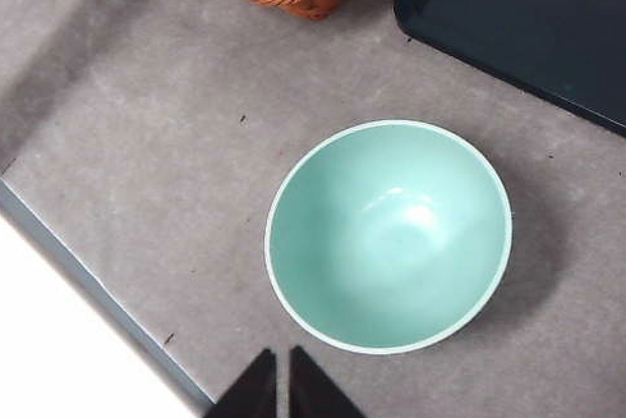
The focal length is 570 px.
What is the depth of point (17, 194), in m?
0.460
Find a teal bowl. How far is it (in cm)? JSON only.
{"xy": [387, 239], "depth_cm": 33.3}
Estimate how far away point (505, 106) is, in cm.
33.6
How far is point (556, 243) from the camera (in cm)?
30.2
